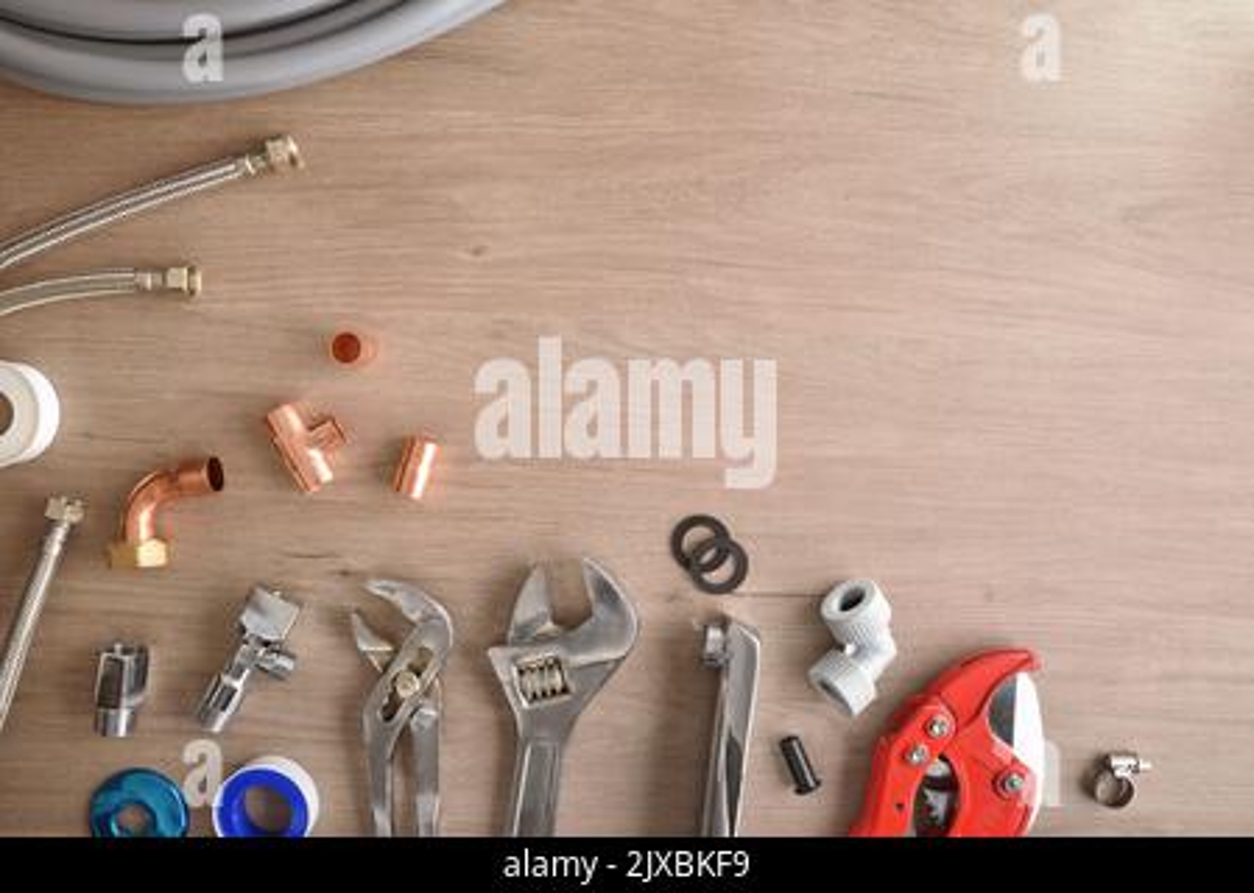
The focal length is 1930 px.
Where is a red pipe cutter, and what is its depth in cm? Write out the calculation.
Position in the image: (962, 754)
Edge pixels: (889, 835), (1037, 662)
Apparent size = sqrt((1037 - 889)**2 + (835 - 662)**2) = 228 px
Real size ~ 10.4 cm
Distance from the camera = focal length * real size / apparent size = 1930 * 10.4 / 228 = 88.0 cm
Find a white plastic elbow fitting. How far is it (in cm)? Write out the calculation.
Position in the image: (856, 646)
Edge pixels: (847, 715), (864, 581)
Apparent size = sqrt((864 - 847)**2 + (715 - 581)**2) = 135 px
Real size ~ 6.1 cm
Distance from the camera = focal length * real size / apparent size = 1930 * 6.1 / 135 = 87.2 cm
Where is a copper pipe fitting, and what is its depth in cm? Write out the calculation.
Position in the image: (152, 503)
Edge pixels: (113, 565), (208, 459)
Apparent size = sqrt((208 - 113)**2 + (565 - 459)**2) = 142 px
Real size ~ 6.5 cm
Distance from the camera = focal length * real size / apparent size = 1930 * 6.5 / 142 = 88.3 cm
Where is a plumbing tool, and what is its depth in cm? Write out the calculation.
Position in the image: (557, 685)
Edge pixels: (515, 835), (587, 559)
Apparent size = sqrt((587 - 515)**2 + (835 - 559)**2) = 285 px
Real size ~ 13.1 cm
Distance from the camera = focal length * real size / apparent size = 1930 * 13.1 / 285 = 88.7 cm
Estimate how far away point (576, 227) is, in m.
0.886
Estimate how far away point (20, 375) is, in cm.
87.0
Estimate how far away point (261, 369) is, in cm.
89.0
